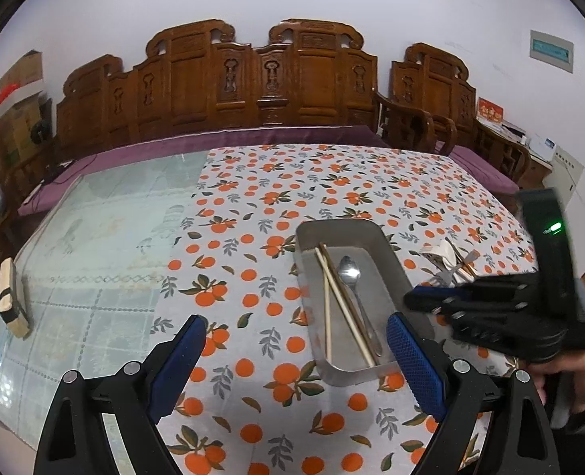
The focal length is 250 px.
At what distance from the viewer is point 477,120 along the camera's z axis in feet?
3.995

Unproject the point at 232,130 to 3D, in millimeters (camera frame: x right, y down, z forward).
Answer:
(-309, -559, 1170)

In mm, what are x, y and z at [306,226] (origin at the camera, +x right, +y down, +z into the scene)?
(19, -15, 338)

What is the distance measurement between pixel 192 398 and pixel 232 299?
0.136 meters

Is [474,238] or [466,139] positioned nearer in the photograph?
[474,238]

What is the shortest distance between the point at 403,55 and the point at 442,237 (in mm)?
1372

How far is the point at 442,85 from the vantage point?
115.4cm

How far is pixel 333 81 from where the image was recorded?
1155mm

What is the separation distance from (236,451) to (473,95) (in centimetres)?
206.0

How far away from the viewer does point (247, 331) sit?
0.877 feet

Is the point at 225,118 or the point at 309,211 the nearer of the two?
the point at 309,211

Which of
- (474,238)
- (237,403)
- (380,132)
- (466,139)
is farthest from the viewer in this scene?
(466,139)

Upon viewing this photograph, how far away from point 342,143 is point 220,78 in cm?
74.8

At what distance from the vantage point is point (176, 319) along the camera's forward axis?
0.273m

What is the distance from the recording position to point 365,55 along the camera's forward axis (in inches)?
42.49

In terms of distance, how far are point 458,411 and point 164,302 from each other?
1.081 feet

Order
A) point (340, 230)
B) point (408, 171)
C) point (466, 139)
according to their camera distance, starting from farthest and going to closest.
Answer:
point (466, 139)
point (408, 171)
point (340, 230)

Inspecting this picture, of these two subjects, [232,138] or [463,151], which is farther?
[463,151]

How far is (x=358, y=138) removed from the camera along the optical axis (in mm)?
1133

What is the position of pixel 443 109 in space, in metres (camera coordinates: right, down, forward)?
(0.982, -0.857, 1.240)

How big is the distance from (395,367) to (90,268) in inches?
19.24

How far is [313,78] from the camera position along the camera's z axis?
1.139m

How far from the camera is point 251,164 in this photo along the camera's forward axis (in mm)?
596
